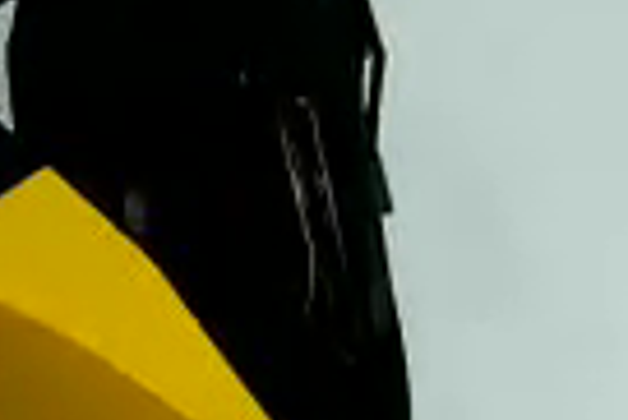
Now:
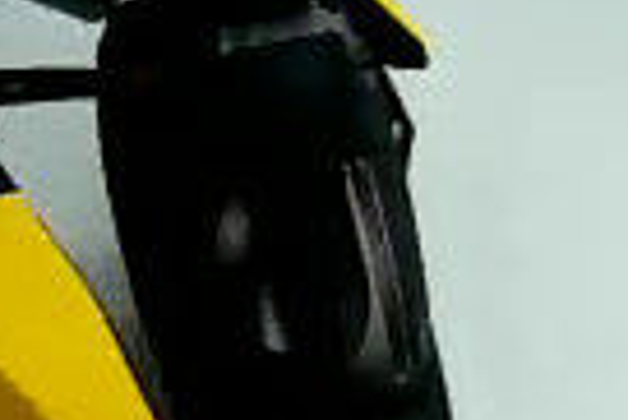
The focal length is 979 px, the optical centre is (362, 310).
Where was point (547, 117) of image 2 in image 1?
[567, 43]
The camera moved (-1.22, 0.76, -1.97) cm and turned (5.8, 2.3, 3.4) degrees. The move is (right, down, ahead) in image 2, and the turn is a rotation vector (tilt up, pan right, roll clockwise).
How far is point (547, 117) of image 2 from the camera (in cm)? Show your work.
Match in image 1: (567, 43)
Lens distortion: too large to triangulate
Depth by eye ≈ 25.9 cm
